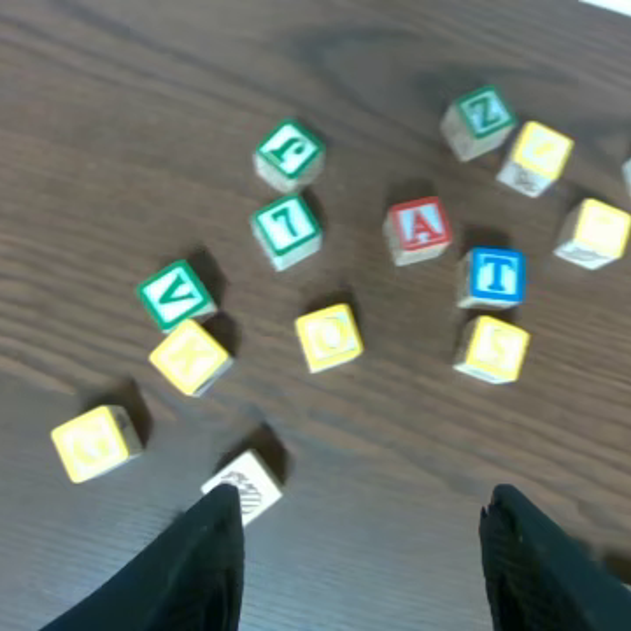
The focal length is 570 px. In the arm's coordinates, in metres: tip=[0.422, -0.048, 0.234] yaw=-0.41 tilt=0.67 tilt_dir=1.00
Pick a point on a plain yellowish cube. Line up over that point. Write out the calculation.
Plain yellowish cube: at (191, 360)
Going straight down, the gripper lands at: (303, 458)
Gap right in the picture ≈ -0.061 m
Gap up in the picture ≈ 0.052 m
Picture right, in the arm's axes = (cos(yaw), sin(yaw)) = (cos(-0.41), sin(-0.41)) = (0.917, -0.399)
Picture up, in the arm's axes = (-sin(yaw), cos(yaw)) = (0.399, 0.917)
Move = gap right × picture right + gap up × picture up = -0.061 × (0.917, -0.399) + 0.052 × (0.399, 0.917) = (-0.035, 0.072) m
Goal = tip + move = (0.422, -0.048) + (-0.035, 0.072) = (0.387, 0.024) m
Length of the move = √((-0.035)² + 0.072²) = 0.080 m
Already lined up (within 0.02 m)? 0.080 ≥ 0.02, so no
